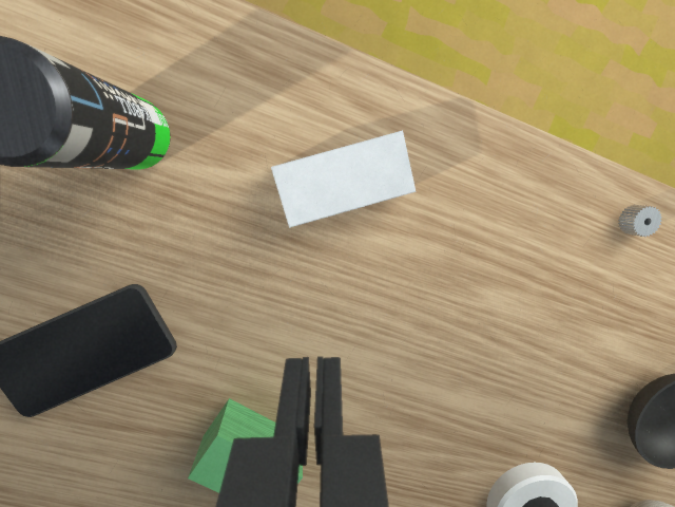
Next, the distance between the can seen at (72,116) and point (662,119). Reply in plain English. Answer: From the can seen at (72,116) to point (662,119) it is 1.595 m.
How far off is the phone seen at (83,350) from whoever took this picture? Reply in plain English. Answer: Seen from the camera, the phone seen at (83,350) lies at a depth of 0.308 m.
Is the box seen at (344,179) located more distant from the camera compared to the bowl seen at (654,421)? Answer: no
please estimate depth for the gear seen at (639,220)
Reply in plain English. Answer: In this image, the depth of the gear seen at (639,220) is roughly 0.324 m.
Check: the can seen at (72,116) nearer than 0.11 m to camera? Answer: no
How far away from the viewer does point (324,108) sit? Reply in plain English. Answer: The camera sees point (324,108) at a depth of 0.294 m.
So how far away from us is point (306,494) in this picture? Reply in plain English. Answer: Measured from the camera, point (306,494) is 0.370 m away.
